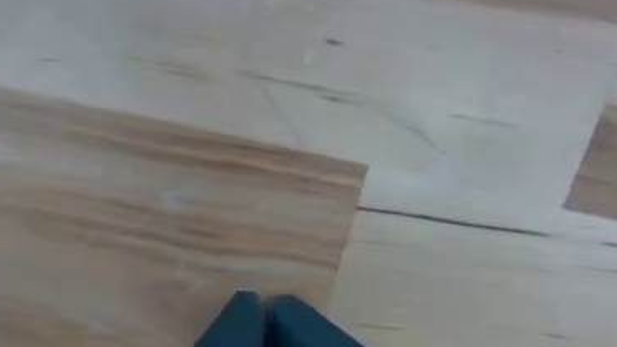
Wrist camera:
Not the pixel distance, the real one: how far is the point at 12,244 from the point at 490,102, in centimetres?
9.3
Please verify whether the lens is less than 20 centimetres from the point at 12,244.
Yes.
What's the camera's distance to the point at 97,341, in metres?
0.102
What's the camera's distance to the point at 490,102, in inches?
4.1
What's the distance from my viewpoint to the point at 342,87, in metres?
0.099
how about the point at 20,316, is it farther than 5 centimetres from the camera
Yes.
